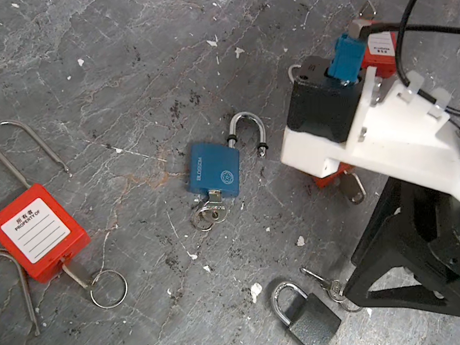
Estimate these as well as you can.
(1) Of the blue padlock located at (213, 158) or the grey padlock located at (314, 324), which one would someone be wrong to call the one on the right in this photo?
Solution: The blue padlock.
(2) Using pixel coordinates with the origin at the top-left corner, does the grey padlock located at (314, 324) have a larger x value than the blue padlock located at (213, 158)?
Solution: Yes.
